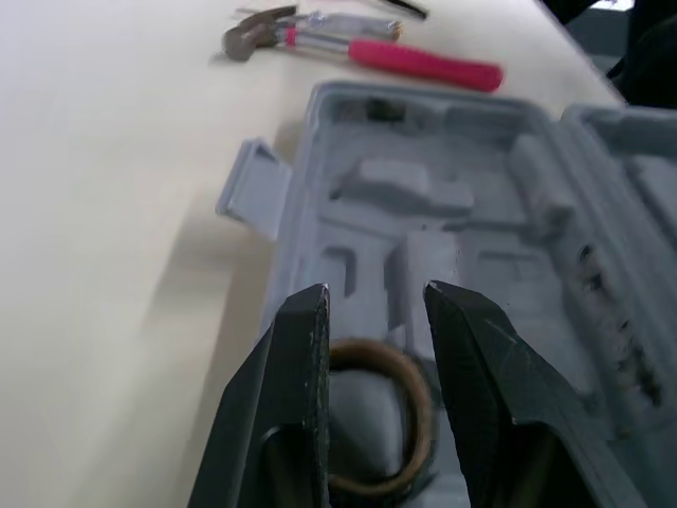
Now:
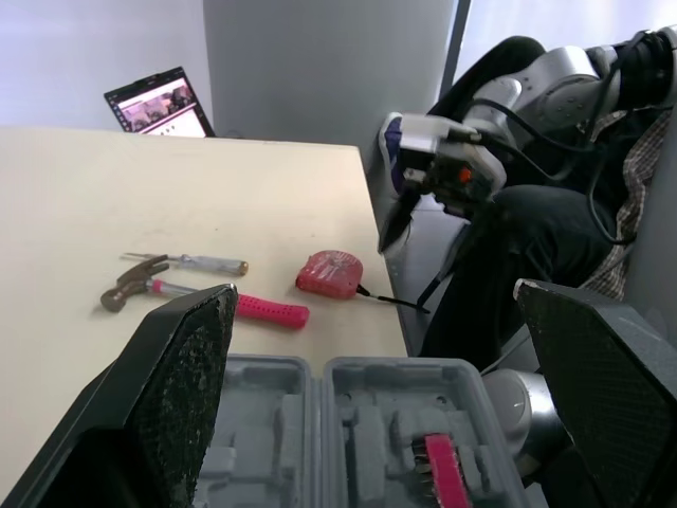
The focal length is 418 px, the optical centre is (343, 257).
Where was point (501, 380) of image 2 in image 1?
out of view
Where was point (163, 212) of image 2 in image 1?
out of view
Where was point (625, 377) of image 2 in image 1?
on the gripper
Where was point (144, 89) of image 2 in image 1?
out of view
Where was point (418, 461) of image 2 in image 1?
out of view
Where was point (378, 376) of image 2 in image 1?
[638, 133]
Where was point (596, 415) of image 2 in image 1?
on the gripper
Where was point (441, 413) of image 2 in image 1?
out of view
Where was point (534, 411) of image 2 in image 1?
out of view
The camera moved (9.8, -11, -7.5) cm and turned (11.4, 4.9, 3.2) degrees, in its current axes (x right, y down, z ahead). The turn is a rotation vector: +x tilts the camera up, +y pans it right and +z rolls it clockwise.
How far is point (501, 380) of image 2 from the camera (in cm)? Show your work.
Same point in image 1: out of view, so can't triangulate
Estimated depth ≈ 37.7 cm
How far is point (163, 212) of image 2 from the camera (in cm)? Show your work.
Same point in image 1: out of view, so can't triangulate
Estimated depth ≈ 47.3 cm
